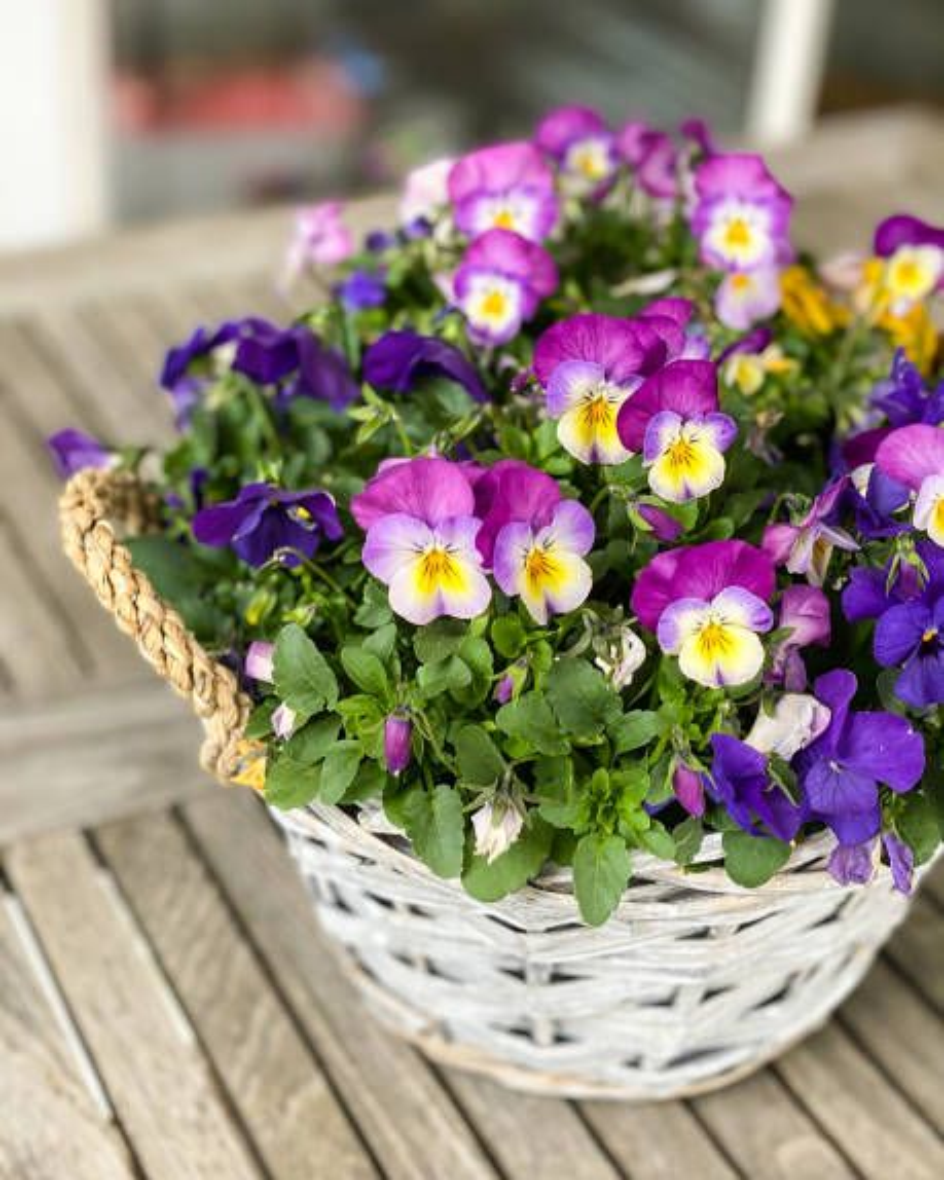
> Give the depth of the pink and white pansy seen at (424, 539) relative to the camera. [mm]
~807mm
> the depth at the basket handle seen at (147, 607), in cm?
~83.3cm
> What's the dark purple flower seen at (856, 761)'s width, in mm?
~39mm
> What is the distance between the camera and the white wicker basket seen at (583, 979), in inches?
~35.3in
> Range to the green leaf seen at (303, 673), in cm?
~83.2cm
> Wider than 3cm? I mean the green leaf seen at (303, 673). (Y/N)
N
